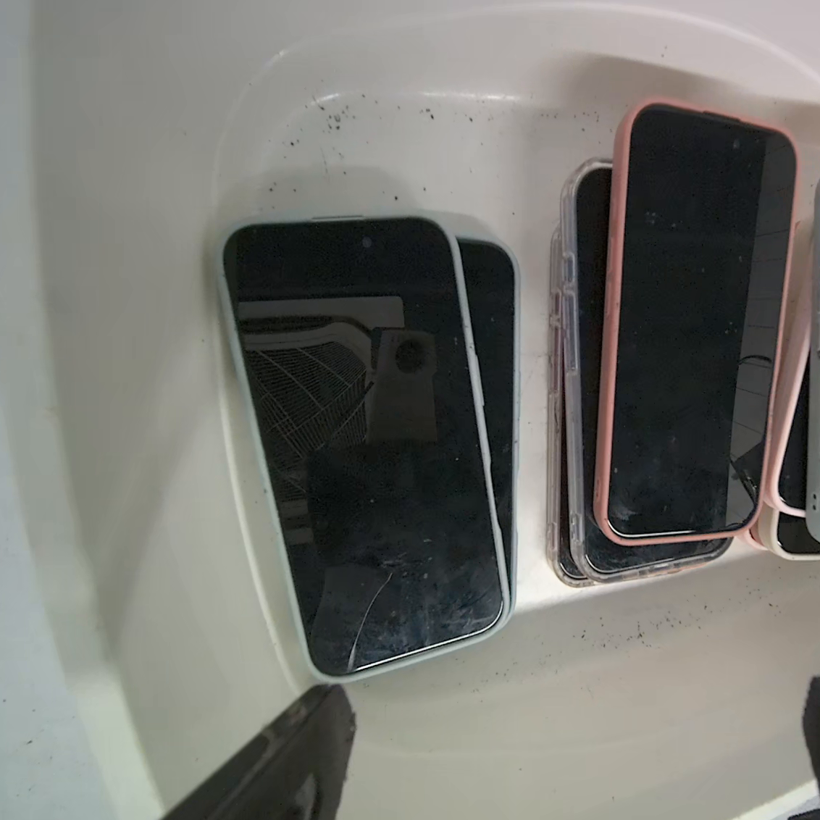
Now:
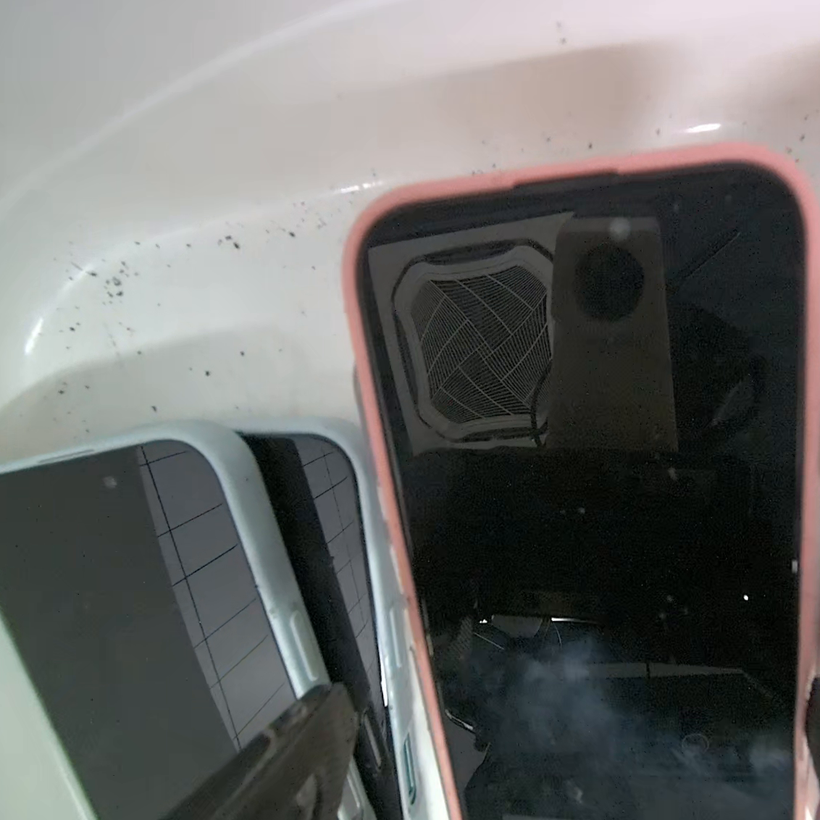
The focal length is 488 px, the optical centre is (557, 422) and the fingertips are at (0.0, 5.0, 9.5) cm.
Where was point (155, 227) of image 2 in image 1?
[381, 87]
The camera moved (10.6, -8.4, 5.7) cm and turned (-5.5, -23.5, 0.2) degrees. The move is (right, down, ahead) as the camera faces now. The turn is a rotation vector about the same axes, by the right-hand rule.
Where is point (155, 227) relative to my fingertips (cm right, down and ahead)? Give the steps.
Same point in image 1: (381, 87)
Lens distortion: small
Without the rotation = (381, 87) rotated by (5.5, 23.5, -0.2) degrees = (582, 37)
Shift in x = 582 - 155 = 427 px
Pixels from centre = 582 - 557 = 25 px
Depth = (focal length * move right - pixels from centre * move ahead) / shift = (488 * 10.6 - 25 * 5.7) / 427 = (5172.8 - 142.5) / 427 = 5030.3 / 427 = 11.8 cm
Right of the camera: about -9.8 cm
Down from the camera: about -4.4 cm
Offset = (right, down, depth) - fingertips = (-9.8, -4.4, 11.8) - (0.0, 5.0, 9.5) = (-9.8, -9.4, 2.3) cm
Between the fingers? no
